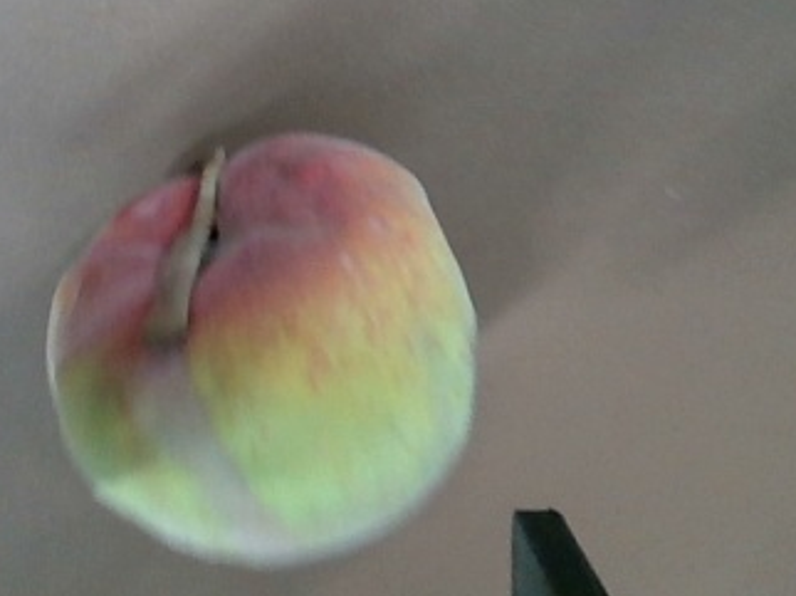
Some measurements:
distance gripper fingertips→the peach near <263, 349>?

About 3.8 centimeters from the peach near <263, 349>.

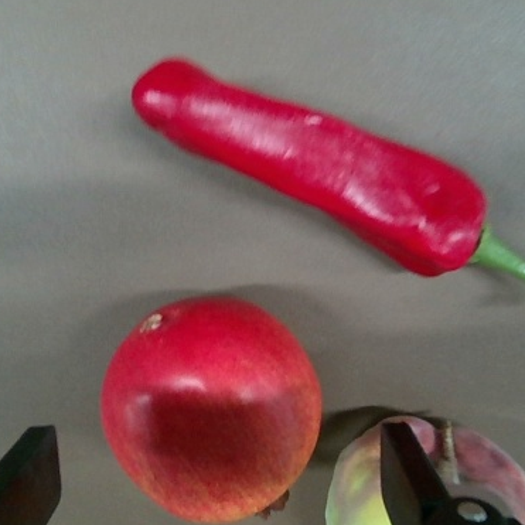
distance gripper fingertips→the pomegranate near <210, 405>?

About 0.9 centimeters from the pomegranate near <210, 405>.

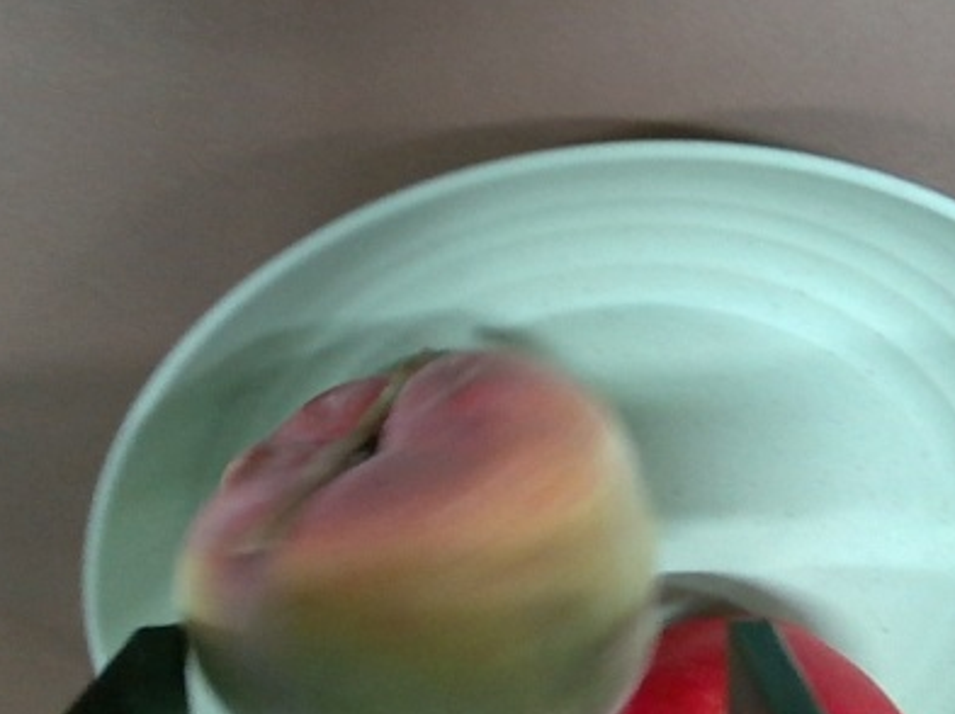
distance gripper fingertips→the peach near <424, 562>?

About 4.0 centimeters from the peach near <424, 562>.

